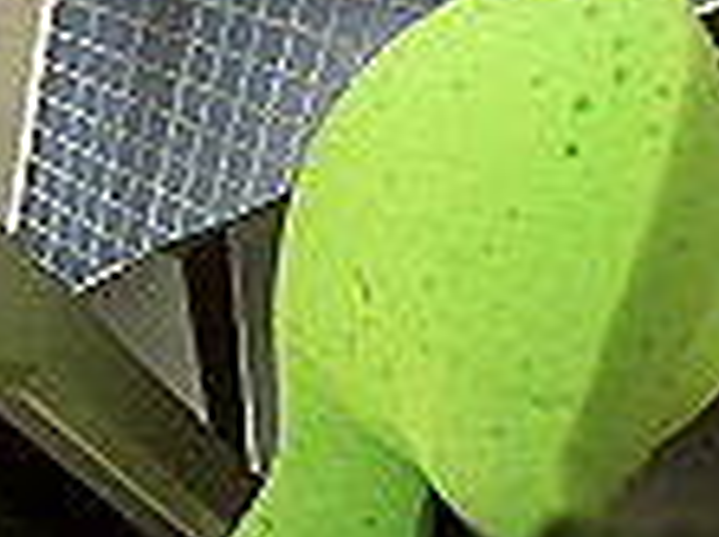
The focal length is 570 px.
(1) what depth is the surface at 68,87 at
[cm] Round it.
Solution: 89 centimeters
(2) quick q: the surface at 139,184 farther from cam than the surface at 119,417? Answer yes or no.
Solution: Yes
(3) What's the depth of the surface at 255,132 in this frame in cm? Round it.
Solution: 71 centimeters
